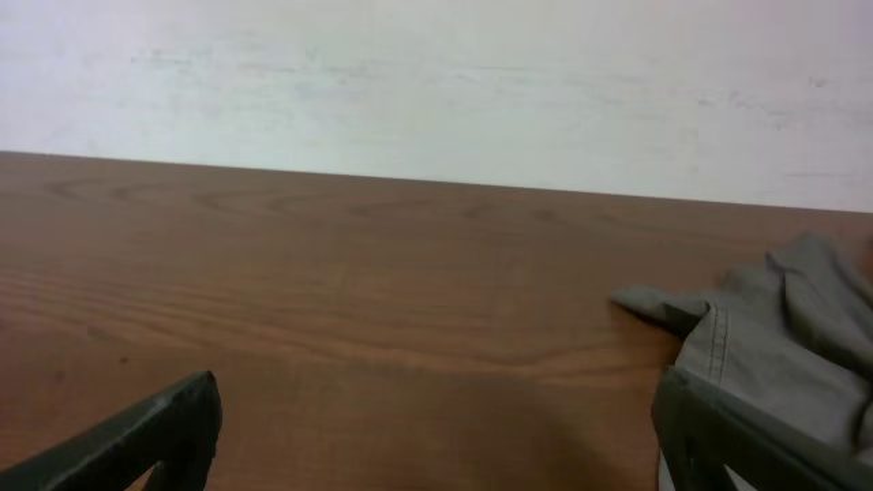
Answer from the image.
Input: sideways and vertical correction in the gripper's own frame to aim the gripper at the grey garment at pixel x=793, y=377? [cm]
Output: right 22.8 centimetres / down 12.1 centimetres
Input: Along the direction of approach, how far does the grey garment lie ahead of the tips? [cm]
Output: around 14.8 centimetres
